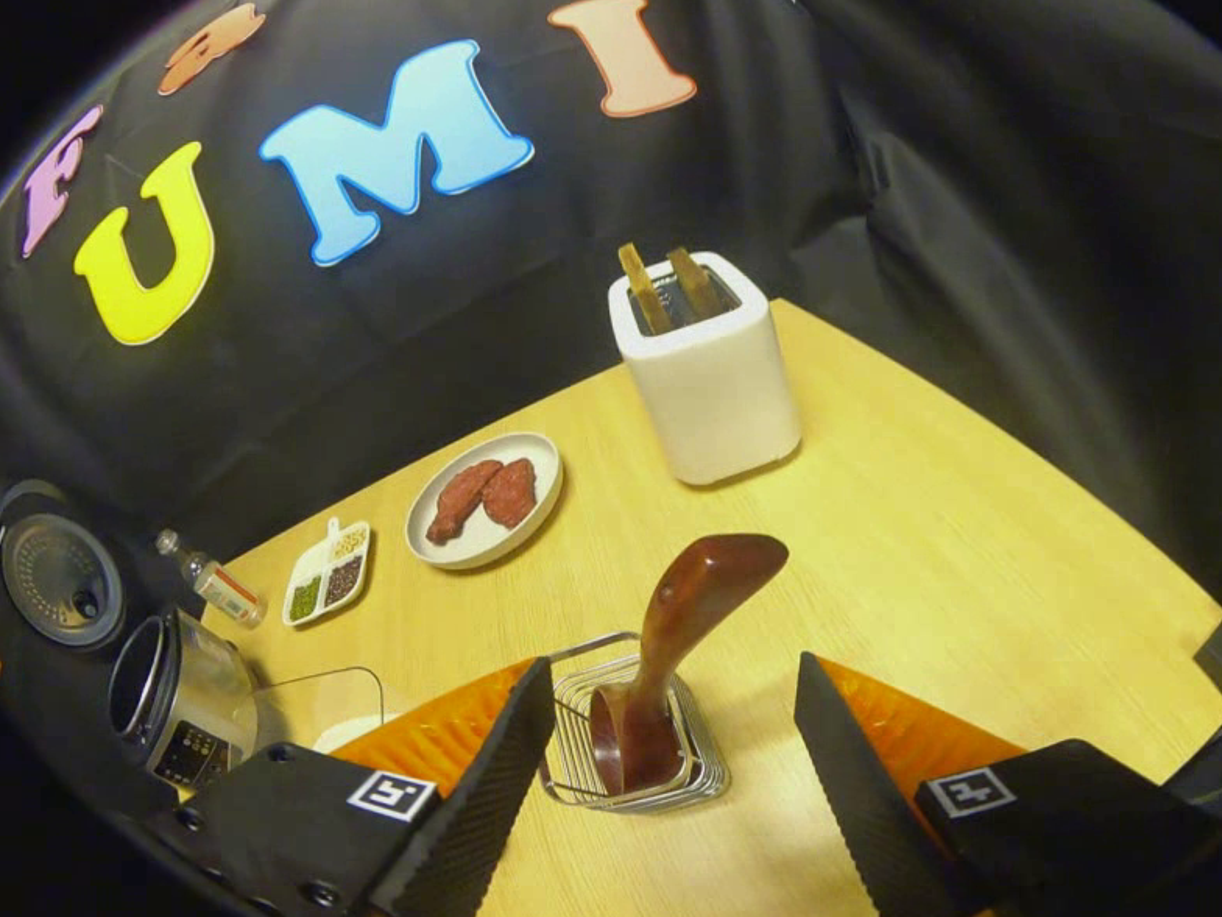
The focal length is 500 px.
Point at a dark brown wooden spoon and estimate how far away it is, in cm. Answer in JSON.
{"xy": [680, 635], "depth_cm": 15.0}
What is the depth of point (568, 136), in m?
0.584
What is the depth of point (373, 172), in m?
0.501
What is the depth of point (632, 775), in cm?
18.8
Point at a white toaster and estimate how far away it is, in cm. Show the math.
Position in the image: (706, 364)
Endpoints: (632, 377), (776, 335)
Size in pixels = √((776 − 632)² + (377 − 335)²) = 150 px
Physical size ≈ 11.0 cm
Distance = focal length × physical size / size in pixels = 500 × 11.0 / 150 = 36.7 cm
